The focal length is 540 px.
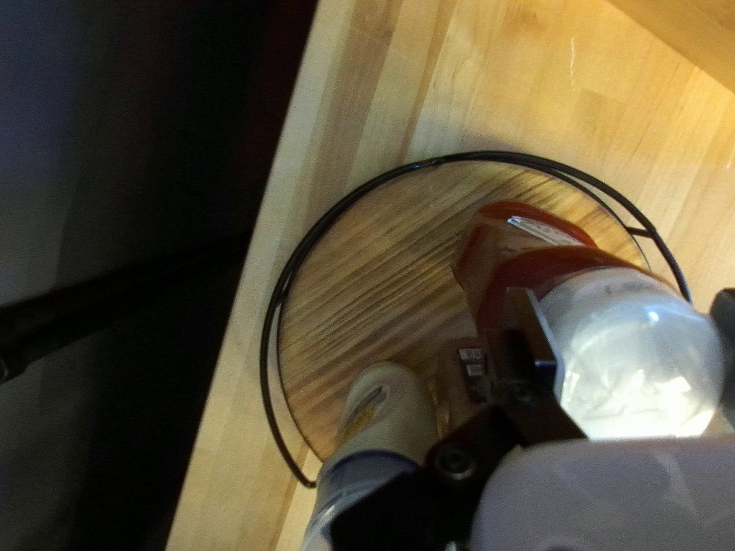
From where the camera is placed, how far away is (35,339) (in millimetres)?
428

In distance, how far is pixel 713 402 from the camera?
0.141 metres

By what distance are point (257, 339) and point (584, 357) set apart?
9.62 inches

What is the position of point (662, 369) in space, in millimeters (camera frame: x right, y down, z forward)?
(80, 25, 139)

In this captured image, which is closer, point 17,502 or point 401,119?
point 401,119

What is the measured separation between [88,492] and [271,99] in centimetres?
54.7

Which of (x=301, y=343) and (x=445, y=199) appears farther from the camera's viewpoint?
(x=301, y=343)

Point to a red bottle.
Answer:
(531,241)

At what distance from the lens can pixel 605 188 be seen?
29.1cm

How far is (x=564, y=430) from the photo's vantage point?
99 mm

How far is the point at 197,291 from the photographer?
73.8cm

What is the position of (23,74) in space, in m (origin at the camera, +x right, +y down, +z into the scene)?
(-0.209, -0.123, 0.344)

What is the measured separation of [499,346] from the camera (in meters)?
0.133

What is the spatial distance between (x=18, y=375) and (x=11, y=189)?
0.137 meters

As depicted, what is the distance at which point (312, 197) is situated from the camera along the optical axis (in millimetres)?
326

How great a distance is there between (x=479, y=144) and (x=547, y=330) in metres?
0.209

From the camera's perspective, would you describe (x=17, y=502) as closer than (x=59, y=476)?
Yes

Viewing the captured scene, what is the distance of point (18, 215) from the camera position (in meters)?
0.385
